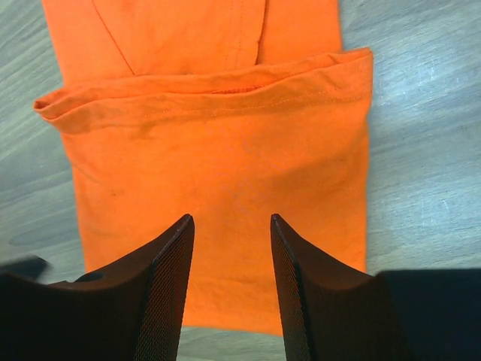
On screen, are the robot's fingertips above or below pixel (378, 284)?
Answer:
above
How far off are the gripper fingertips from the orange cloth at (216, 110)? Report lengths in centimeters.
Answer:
8.7 cm
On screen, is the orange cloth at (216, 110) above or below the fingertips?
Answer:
above
